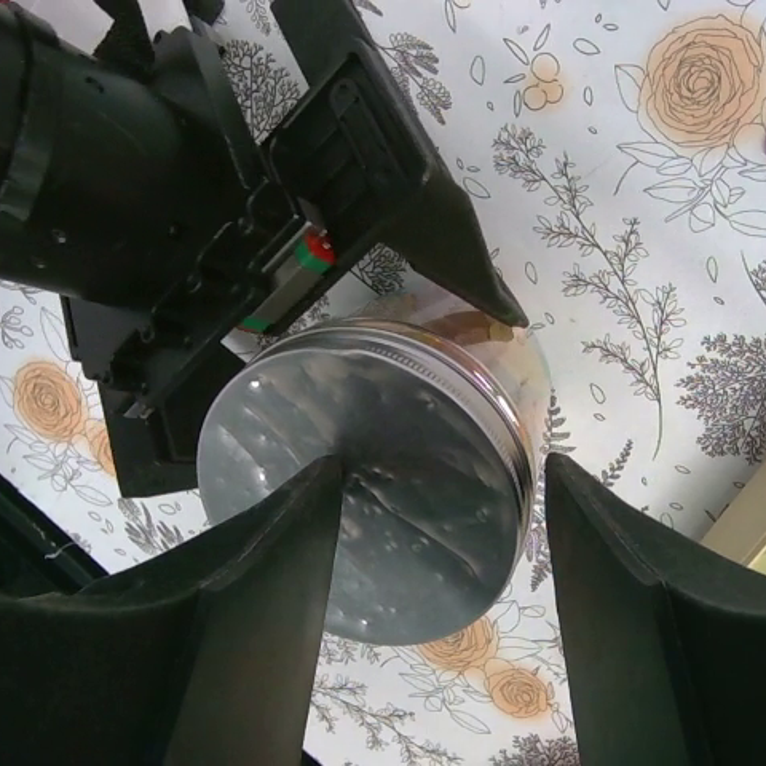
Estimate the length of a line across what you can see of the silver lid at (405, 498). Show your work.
Real span ≈ 7.8 cm
Edge pixels: (256, 359), (502, 589)
Span in the image = √((502 - 256)² + (589 - 359)²) = 337 px
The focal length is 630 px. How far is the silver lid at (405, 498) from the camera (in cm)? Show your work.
Distance = focal length × real span / span in the image = 630 × 7.8 / 337 = 14.6 cm
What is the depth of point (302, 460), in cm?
14.9
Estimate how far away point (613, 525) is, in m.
0.098
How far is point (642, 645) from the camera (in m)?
0.072
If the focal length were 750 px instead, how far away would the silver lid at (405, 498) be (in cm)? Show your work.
Distance = focal length × real span / span in the image = 750 × 7.8 / 337 = 17.4 cm
